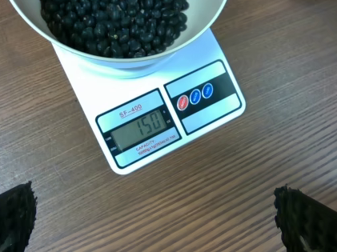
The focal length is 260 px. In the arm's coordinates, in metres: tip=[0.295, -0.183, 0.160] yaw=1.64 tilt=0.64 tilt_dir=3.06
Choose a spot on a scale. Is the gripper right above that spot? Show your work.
Scale: pixel (213, 95)
Going straight down, the gripper lands at: (141, 170)
Gap right in the image ≈ 0.071 m
Gap up in the image ≈ 0.076 m
Image right, in the arm's axes = (cos(yaw), sin(yaw)) = (cos(1.64), sin(1.64)) = (-0.069, 0.998)
Image up, in the arm's axes = (-sin(yaw), cos(yaw)) = (-0.998, -0.069)
Move = gap right · image right + gap up · image up = 0.071 · (-0.069, 0.998) + 0.076 · (-0.998, -0.069) = (-0.081, 0.066) m
Target = tip + move = (0.295, -0.183) + (-0.081, 0.066) = (0.214, -0.117) m
Length of the move = √((-0.081)² + 0.066²) = 0.104 m
Lined up (within 0.02 m)? 0.104 ≥ 0.02, so no
